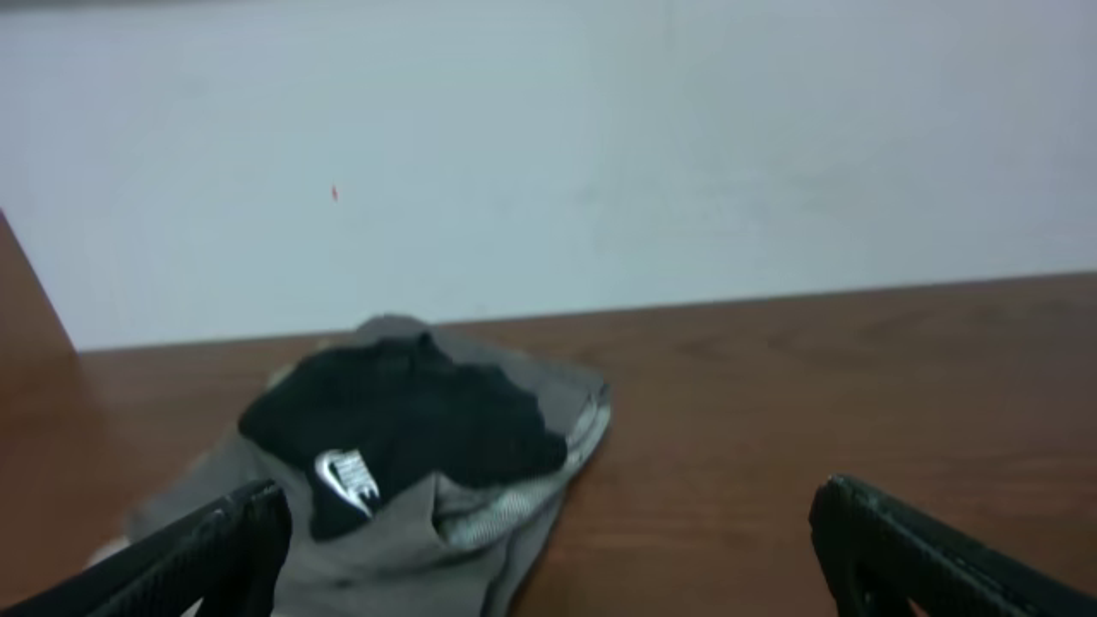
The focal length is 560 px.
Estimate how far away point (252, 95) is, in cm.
56.5
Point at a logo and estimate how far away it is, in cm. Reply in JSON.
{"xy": [340, 465], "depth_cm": 31.1}
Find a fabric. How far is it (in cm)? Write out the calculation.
Location: (383, 413)
Opposite edges: (282, 459), (518, 387)
Span in the image = √((518 − 282)² + (459 − 387)²) = 247 px
Physical span ≈ 15.5 cm
Distance from the camera = focal length × physical span / span in the image = 560 × 15.5 / 247 = 35.1 cm
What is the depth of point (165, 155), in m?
0.587
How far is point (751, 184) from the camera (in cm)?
62.2
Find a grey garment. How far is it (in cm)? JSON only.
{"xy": [439, 557], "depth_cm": 27.7}
